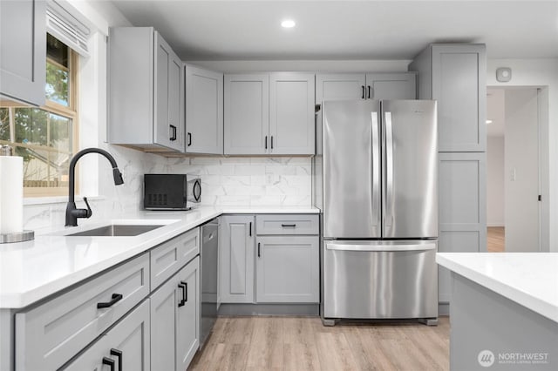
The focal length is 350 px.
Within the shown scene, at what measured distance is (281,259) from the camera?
309cm

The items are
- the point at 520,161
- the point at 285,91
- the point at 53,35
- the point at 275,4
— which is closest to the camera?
the point at 53,35

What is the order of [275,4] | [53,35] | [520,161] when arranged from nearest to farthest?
1. [53,35]
2. [275,4]
3. [520,161]

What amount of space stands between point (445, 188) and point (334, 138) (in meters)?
1.18

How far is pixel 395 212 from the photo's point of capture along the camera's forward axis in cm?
285

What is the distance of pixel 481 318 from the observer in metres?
0.94

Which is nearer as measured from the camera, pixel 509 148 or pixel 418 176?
pixel 418 176

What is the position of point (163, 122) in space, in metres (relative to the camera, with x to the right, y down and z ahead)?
(-0.89, -0.49, 2.66)

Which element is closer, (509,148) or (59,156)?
(59,156)

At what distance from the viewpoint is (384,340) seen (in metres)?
2.62

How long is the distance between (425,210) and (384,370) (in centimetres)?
132

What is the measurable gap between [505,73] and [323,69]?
6.52ft

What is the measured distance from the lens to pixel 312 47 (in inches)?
133

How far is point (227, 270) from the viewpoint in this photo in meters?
3.10

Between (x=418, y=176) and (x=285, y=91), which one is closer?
(x=418, y=176)

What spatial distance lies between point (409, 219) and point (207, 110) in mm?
2086

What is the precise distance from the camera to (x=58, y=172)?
6.98ft

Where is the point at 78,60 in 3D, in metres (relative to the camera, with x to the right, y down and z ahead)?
(-1.35, -0.84, 2.33)

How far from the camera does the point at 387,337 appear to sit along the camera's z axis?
267 centimetres

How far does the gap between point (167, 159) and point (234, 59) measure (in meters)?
1.30

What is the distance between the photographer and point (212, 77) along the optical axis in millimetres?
3352

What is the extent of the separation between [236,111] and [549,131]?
346 centimetres

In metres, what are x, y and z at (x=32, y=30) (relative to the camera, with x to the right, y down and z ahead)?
(-0.83, -0.53, 1.17)
